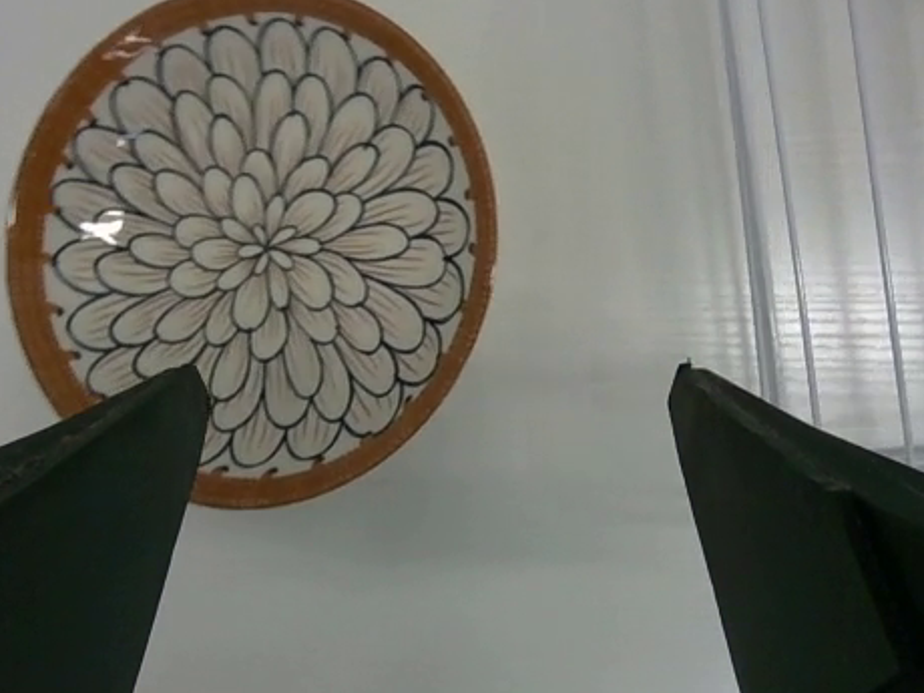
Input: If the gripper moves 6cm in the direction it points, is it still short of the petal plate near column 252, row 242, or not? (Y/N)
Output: Y.
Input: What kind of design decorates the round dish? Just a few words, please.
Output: Layered, dark-outlined flower petals
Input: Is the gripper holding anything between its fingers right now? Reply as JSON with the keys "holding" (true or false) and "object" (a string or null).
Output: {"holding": false, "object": null}
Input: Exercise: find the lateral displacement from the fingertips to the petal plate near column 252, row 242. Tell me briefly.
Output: 8.3cm to the left to line up with the petal plate near column 252, row 242.
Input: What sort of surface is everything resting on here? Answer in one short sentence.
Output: Things are resting on a smooth, pale, slightly shiny surface.
